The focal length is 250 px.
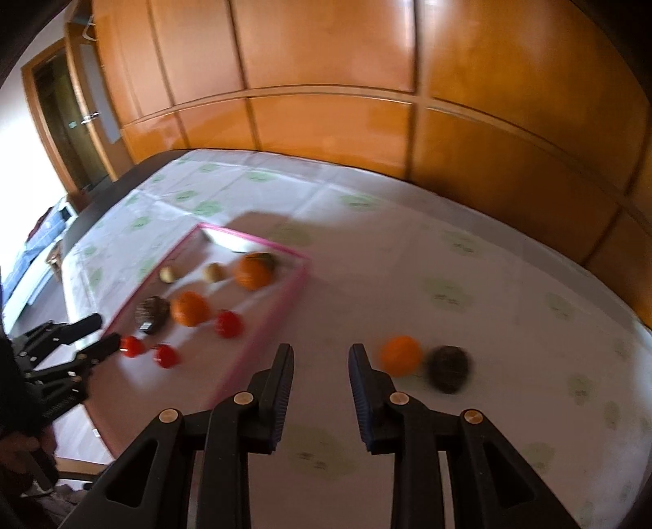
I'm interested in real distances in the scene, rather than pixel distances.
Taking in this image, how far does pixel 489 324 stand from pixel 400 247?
0.15 metres

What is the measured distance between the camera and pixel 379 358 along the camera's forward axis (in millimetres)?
227

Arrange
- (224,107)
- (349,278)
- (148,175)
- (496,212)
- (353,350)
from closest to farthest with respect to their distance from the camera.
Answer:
(353,350), (349,278), (496,212), (224,107), (148,175)

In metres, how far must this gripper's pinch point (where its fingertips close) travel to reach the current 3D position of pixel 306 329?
0.12

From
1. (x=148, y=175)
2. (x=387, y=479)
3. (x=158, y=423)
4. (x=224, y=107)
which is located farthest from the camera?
(x=148, y=175)

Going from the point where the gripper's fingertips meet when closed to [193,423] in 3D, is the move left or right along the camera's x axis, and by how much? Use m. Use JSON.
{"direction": "left", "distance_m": 0.044}

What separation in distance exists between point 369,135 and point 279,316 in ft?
1.16

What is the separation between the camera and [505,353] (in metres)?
0.21

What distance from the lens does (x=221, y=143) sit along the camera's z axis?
1.973 feet

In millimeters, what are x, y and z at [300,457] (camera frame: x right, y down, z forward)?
(-18, 147, 176)

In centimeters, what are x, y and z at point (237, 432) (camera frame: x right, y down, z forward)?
(-2.4, 4.3, 6.1)

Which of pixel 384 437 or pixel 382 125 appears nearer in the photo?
pixel 384 437

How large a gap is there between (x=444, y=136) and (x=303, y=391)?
40.5cm

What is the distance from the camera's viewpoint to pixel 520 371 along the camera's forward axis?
197 millimetres

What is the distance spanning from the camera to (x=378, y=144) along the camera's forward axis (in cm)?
39.1

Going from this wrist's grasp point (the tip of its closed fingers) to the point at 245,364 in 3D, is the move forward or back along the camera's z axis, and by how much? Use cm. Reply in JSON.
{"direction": "forward", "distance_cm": 8.4}

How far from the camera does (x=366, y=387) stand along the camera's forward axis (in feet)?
0.28

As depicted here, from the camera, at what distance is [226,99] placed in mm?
470

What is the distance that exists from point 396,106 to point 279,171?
0.25 m

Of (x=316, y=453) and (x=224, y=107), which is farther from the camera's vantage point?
(x=224, y=107)

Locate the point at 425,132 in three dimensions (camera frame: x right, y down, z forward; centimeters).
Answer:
(16.9, -24.6, 32.5)

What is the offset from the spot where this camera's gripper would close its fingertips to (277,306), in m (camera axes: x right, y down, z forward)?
(-0.043, -0.015, 0.105)

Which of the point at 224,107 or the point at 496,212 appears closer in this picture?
the point at 496,212

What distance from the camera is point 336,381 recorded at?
0.22m

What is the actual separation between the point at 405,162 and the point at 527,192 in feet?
0.73

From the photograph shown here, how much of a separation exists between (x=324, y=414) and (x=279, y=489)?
82mm

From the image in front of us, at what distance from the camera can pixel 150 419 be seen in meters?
0.19
